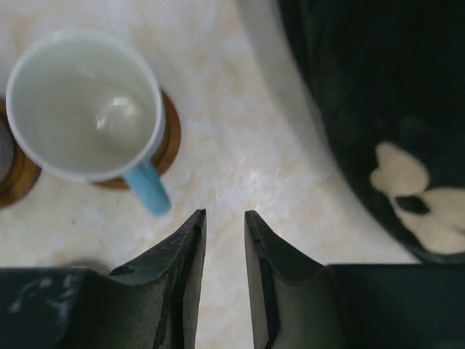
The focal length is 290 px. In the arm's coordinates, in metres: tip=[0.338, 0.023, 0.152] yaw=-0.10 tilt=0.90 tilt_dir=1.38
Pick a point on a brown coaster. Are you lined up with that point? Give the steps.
Brown coaster: at (163, 158)
Where the gripper would land, going straight down: (210, 200)
Gap right in the image ≈ -0.044 m
Gap up in the image ≈ 0.040 m
Image right, in the arm's axes = (cos(yaw), sin(yaw)) = (cos(-0.10), sin(-0.10)) = (0.995, -0.100)
Image up, in the arm's axes = (-sin(yaw), cos(yaw)) = (0.100, 0.995)
Move = gap right · image right + gap up · image up = -0.044 · (0.995, -0.100) + 0.040 · (0.100, 0.995) = (-0.040, 0.044) m
Goal = tip + move = (0.338, 0.023) + (-0.040, 0.044) = (0.298, 0.067) m
Length of the move = √((-0.040)² + 0.044²) = 0.059 m
Lined up (within 0.02 m)? 0.059 ≥ 0.02, so no
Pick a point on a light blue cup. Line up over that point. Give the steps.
Light blue cup: at (86, 112)
Where the gripper would land, going straight down: (210, 200)
Gap right in the image ≈ -0.108 m
Gap up in the image ≈ 0.076 m
Image right, in the arm's axes = (cos(yaw), sin(yaw)) = (cos(-0.10), sin(-0.10)) = (0.995, -0.100)
Image up, in the arm's axes = (-sin(yaw), cos(yaw)) = (0.100, 0.995)
Move = gap right · image right + gap up · image up = -0.108 · (0.995, -0.100) + 0.076 · (0.100, 0.995) = (-0.100, 0.086) m
Goal = tip + move = (0.338, 0.023) + (-0.100, 0.086) = (0.238, 0.109) m
Length of the move = √((-0.100)² + 0.086²) = 0.132 m
Lined up before the move (within 0.02 m)? 0.132 ≥ 0.02, so no
